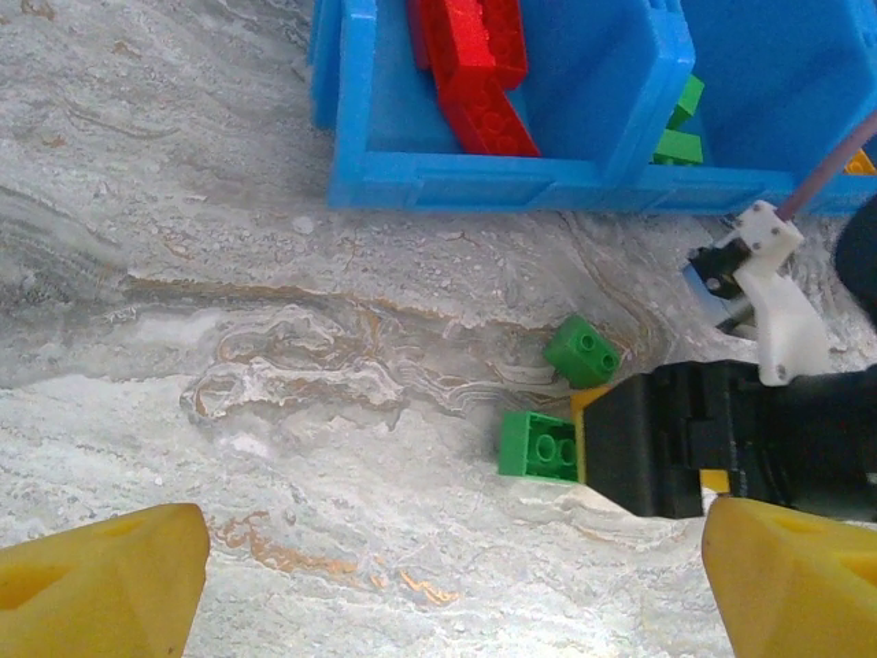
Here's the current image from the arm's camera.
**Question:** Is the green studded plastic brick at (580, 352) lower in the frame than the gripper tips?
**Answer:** no

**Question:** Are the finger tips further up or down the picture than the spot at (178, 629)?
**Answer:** up

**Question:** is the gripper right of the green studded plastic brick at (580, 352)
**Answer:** no

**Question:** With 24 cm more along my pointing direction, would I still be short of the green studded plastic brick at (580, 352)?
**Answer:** no

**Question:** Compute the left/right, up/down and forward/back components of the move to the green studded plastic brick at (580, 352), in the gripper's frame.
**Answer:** right by 6.9 cm, down by 6.4 cm, forward by 18.8 cm

